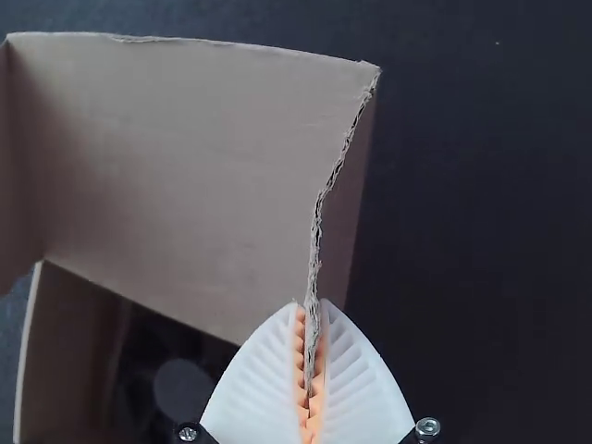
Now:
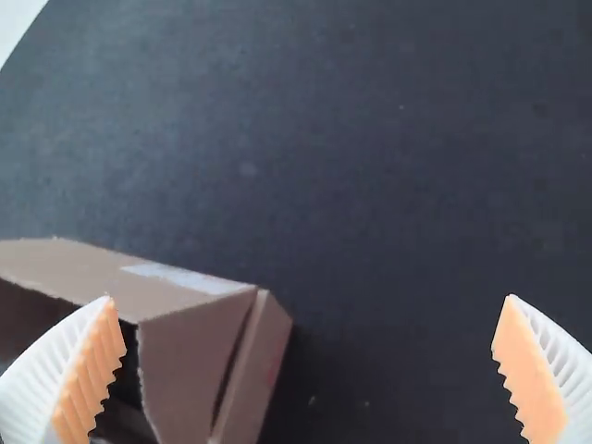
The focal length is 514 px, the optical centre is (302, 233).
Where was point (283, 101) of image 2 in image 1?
[342, 26]
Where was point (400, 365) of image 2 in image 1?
[499, 405]
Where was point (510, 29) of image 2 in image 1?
out of view
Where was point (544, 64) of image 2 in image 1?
out of view
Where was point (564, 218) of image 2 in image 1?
out of view
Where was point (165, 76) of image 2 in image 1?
out of view
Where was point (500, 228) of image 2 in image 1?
out of view
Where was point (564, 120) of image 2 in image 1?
out of view
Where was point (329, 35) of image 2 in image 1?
out of view
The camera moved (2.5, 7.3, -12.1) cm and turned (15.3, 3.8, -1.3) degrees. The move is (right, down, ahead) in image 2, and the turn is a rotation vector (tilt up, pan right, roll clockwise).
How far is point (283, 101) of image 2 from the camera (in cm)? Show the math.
Match in image 1: (342, 26)
Lens distortion: too large to triangulate
Depth by eye ≈ 46.3 cm
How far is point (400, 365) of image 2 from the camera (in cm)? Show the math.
Match in image 1: (499, 405)
Lens distortion: too large to triangulate
Depth by eye ≈ 35.3 cm
